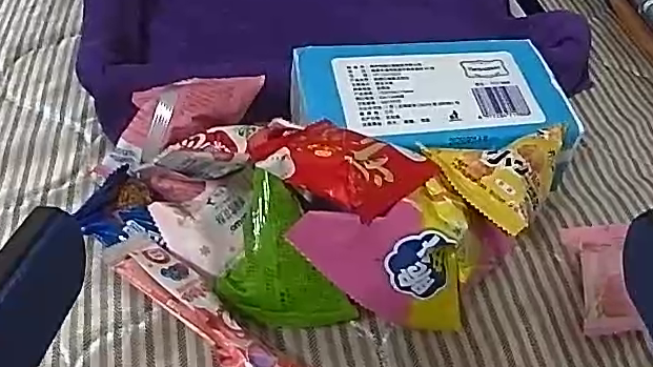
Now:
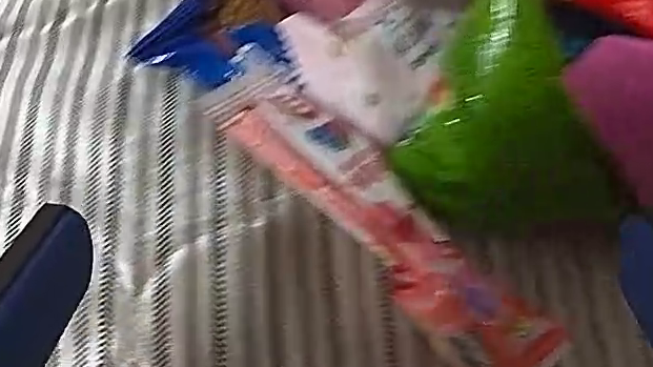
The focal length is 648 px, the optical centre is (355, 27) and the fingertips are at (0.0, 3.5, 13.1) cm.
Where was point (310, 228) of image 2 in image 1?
[171, 327]
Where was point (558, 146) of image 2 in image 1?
[301, 276]
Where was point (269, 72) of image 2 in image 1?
[144, 235]
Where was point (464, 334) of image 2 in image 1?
out of view
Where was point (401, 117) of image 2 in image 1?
[224, 260]
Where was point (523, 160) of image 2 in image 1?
[282, 284]
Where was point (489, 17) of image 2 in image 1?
[257, 202]
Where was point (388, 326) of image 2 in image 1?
out of view
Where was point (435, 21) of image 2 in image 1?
[246, 200]
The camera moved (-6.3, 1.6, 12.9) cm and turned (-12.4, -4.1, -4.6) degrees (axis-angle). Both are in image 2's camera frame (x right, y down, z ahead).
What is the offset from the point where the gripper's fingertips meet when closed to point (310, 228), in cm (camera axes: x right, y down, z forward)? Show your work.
In image 1: (171, 327)
Lens distortion: too large to triangulate
Estimated depth ≈ 18.4 cm
Right of the camera ≈ -1.3 cm
Down from the camera ≈ 5.9 cm
Offset = (right, down, depth) − fingertips = (-1.3, 5.9, 18.4) − (0.0, 3.5, 13.1) = (-1.3, 2.4, 5.3) cm
Would closing now pinch that exact spot? no
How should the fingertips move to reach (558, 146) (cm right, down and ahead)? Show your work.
In image 1: (301, 276)
Lens distortion: large, but it has little effect on this depth
Without the rotation = (301, 276) rotated by (12.4, 4.1, 4.6) degrees = (336, 122)
Shift in x = 336 − 558 = -222 px
Pixels from centre = 336 − 355 = -19 px
Depth = (focal length × move right − pixels from centre × move ahead) ÷ shift = (648 × (-6.3) − (-19) × 12.9) ÷ (-222) = (-4082.4 − (-245.1)) ÷ (-222) = -3837.3 ÷ (-222) = 17.3 cm
Right of the camera ≈ 5.7 cm
Down from the camera ≈ 3.3 cm
Offset = (right, down, depth) − fingertips = (5.7, 3.3, 17.3) − (0.0, 3.5, 13.1) = (5.7, -0.2, 4.2) cm
Would closing now pinch that exact spot? no
